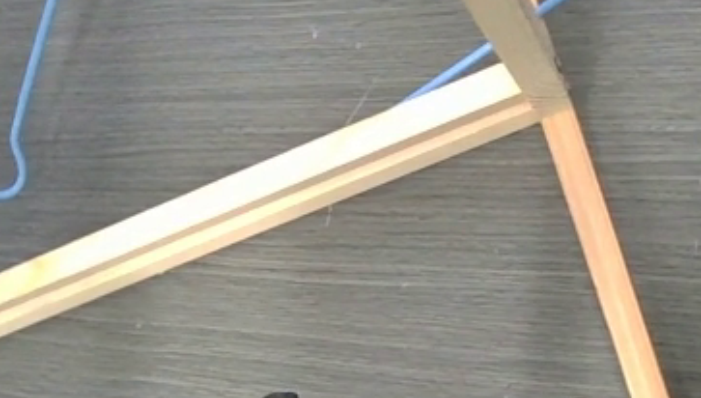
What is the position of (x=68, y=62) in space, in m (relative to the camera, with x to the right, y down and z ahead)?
(-0.130, -0.062, 0.419)

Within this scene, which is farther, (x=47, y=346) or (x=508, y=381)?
(x=47, y=346)

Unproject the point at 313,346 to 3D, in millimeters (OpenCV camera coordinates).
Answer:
(-14, 61, 342)

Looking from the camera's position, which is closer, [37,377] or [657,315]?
[657,315]

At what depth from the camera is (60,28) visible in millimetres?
425

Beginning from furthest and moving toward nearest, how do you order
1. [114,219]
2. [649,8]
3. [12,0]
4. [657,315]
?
[12,0] → [114,219] → [649,8] → [657,315]

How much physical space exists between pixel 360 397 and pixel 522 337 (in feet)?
0.230

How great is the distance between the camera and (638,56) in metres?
0.312

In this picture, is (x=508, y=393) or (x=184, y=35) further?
(x=184, y=35)

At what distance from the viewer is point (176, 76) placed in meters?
0.393

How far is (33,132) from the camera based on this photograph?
42.0 centimetres

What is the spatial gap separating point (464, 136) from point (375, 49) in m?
0.065

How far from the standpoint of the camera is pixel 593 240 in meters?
0.285

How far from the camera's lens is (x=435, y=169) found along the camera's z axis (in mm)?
336

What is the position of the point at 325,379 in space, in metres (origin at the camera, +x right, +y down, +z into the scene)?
(-0.010, 0.074, 0.337)

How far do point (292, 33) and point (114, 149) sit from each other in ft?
0.325

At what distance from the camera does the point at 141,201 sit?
388mm

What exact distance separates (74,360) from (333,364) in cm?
12.8

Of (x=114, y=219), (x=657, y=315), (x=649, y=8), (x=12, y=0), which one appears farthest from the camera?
(x=12, y=0)

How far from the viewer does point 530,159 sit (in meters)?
0.321

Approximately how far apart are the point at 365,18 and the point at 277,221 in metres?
0.092

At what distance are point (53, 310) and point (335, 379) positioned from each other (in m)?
0.138

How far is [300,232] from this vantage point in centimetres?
35.4
